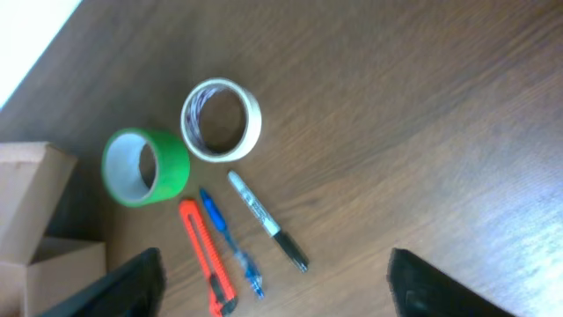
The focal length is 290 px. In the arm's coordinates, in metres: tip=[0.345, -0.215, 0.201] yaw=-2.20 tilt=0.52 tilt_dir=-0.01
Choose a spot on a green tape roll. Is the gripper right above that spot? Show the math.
Green tape roll: pixel (127, 188)
Going straight down, the gripper lands at: (344, 189)
Gap right in the picture ≈ -0.257 m
Gap up in the picture ≈ -0.007 m
Picture right, in the arm's axes = (cos(yaw), sin(yaw)) = (cos(-2.20), sin(-2.20)) = (-0.589, -0.808)
Picture up, in the arm's axes = (-sin(yaw), cos(yaw)) = (0.808, -0.589)
Move = gap right × picture right + gap up × picture up = -0.257 × (-0.589, -0.808) + (-0.007) × (0.808, -0.589) = (0.146, 0.212) m
Goal = tip + move = (0.345, -0.215) + (0.146, 0.212) = (0.491, -0.003) m
Length of the move = √(0.146² + 0.212²) = 0.257 m
Lined up (within 0.02 m)? 0.257 ≥ 0.02, so no
